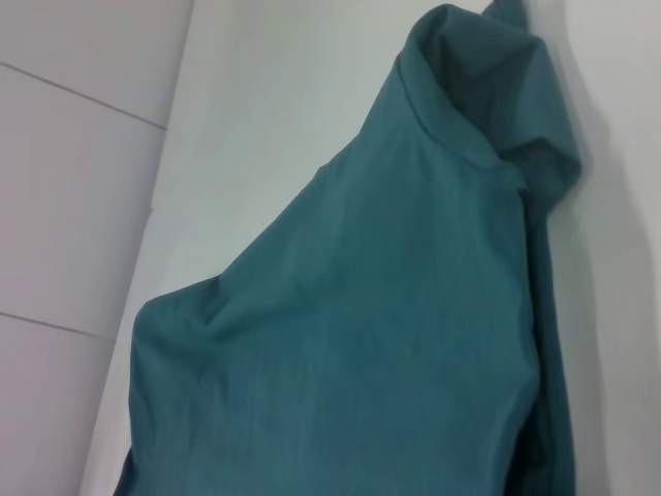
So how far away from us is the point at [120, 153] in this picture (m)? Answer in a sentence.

Measured from the camera, the point at [120, 153] is 1.09 metres away.

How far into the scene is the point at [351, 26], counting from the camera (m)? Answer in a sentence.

From where the picture was taken, the point at [351, 26] is about 0.49 metres away.

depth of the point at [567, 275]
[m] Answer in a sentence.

In camera coordinates, the point at [567, 275] has a depth of 0.23 metres.

